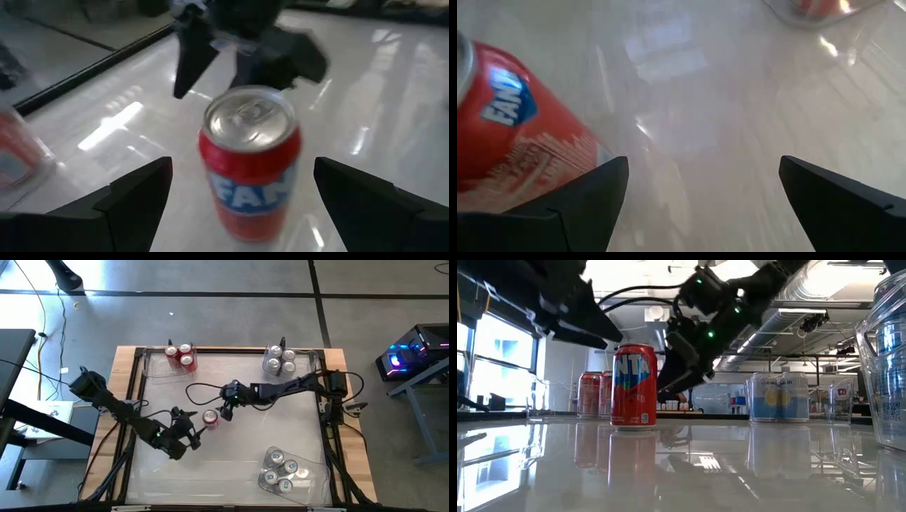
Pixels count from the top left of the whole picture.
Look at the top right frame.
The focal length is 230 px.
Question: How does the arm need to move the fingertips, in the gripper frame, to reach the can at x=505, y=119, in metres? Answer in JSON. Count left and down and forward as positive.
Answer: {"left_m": 0.075, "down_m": -0.029, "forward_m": -0.020}

